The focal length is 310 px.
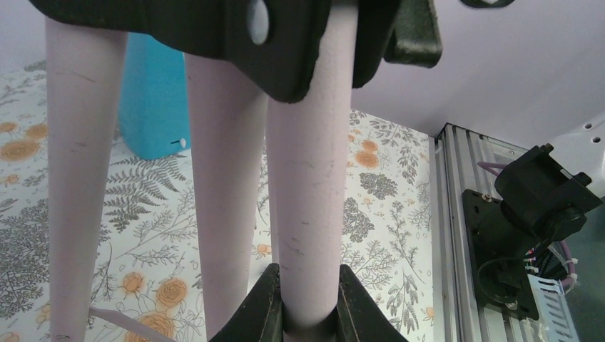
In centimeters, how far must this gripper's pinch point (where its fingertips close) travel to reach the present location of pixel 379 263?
30.7

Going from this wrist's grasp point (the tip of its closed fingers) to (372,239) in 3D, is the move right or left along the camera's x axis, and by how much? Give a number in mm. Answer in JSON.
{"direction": "right", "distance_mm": 88}

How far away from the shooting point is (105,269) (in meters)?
0.305

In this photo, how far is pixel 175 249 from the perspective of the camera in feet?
1.100

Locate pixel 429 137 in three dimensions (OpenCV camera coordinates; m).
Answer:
(0.267, -0.070, 0.652)

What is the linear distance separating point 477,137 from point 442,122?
7.7cm

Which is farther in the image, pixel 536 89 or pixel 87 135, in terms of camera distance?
pixel 536 89

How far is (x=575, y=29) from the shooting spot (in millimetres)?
507

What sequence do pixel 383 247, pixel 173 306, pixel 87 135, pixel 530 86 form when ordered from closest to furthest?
pixel 87 135 < pixel 173 306 < pixel 383 247 < pixel 530 86

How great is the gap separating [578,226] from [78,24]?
1.425 feet

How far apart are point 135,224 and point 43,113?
257 mm

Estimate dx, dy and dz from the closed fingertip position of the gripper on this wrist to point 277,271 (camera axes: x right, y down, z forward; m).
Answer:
(-0.009, -0.009, -0.017)

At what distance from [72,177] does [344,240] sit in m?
0.347

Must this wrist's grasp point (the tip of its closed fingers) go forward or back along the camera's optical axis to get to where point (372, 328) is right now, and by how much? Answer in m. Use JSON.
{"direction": "back", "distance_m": 0.038}

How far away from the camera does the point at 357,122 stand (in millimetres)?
600

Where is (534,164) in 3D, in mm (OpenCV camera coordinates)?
(260, -7, 345)

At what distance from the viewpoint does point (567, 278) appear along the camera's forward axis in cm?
40.9

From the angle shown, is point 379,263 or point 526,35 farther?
point 526,35

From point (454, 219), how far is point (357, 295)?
0.450 m

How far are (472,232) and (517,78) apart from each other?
340 mm

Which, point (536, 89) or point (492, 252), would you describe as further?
point (536, 89)

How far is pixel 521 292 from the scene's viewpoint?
0.375 metres

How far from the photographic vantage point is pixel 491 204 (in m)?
0.487

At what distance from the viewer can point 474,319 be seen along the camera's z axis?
0.346 metres

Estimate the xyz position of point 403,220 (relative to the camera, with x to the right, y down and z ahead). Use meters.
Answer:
(0.141, 0.071, 0.437)

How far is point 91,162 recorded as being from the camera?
2.87 inches

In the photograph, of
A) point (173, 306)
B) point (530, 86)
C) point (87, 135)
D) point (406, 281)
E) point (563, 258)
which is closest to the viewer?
point (87, 135)
